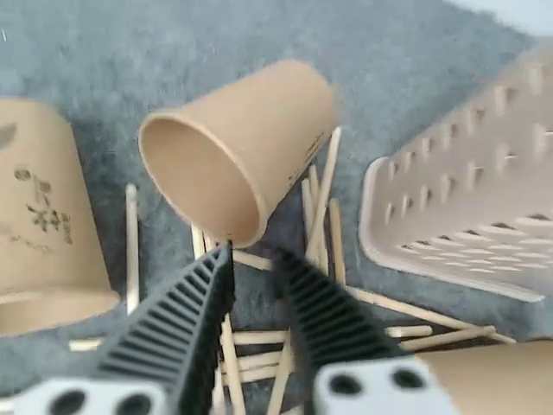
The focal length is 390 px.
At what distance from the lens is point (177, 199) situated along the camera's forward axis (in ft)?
0.65

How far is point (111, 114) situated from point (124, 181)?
0.143 ft

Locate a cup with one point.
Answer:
(234, 147)

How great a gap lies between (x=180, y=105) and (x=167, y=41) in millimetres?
49

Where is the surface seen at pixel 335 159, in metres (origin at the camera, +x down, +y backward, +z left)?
(-0.035, -0.257, -0.039)

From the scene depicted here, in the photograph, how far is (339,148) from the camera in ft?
0.85

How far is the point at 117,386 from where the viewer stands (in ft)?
0.24

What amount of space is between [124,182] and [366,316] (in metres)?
0.17

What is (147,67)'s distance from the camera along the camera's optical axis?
0.25 metres

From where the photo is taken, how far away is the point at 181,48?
0.848 feet

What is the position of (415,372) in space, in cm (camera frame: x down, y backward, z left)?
(3.1, -7.8, -2.8)

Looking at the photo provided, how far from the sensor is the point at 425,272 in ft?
0.77

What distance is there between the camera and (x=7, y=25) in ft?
0.78

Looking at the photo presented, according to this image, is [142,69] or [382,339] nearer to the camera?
[382,339]

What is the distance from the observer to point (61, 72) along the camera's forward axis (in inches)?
9.23

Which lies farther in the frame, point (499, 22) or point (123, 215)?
point (499, 22)

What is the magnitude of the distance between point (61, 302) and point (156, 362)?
13.2 centimetres

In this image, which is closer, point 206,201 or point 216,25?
point 206,201
